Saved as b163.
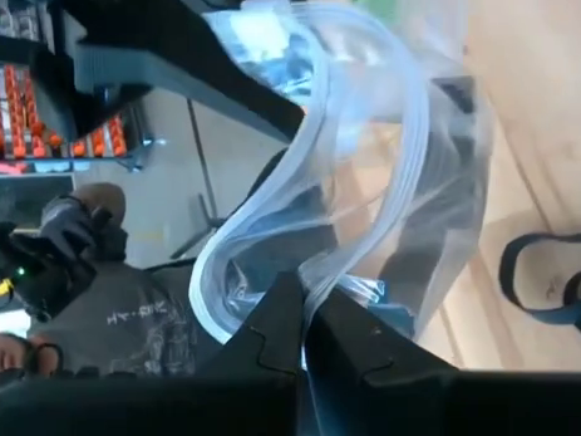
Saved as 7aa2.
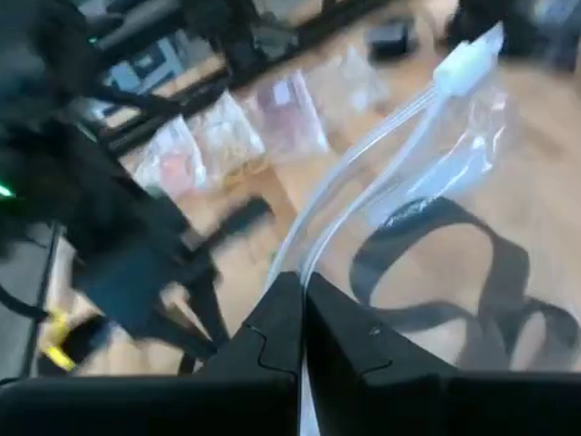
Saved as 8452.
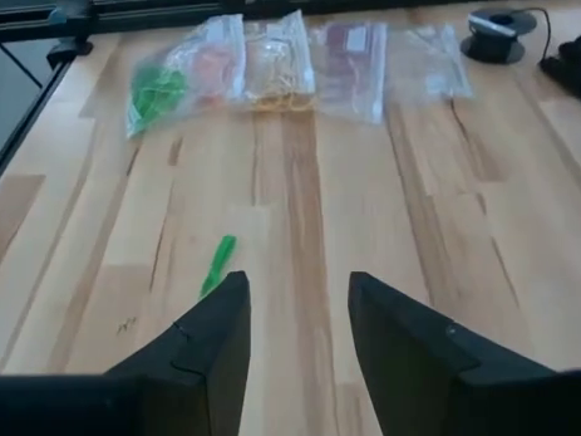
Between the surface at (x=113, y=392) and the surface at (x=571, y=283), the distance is 332 mm.
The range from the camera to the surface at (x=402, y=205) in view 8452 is 344 mm.
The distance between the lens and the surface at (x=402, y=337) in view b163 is 71 mm.
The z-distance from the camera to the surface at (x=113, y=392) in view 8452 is 34 mm.
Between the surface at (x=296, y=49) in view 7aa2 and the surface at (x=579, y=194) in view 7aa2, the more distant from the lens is the surface at (x=296, y=49) in view 7aa2.
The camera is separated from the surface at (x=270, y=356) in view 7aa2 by 63 mm.
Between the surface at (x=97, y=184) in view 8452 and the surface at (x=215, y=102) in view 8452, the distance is 153 mm.
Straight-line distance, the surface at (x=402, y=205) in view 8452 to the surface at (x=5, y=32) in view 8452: 624 mm.
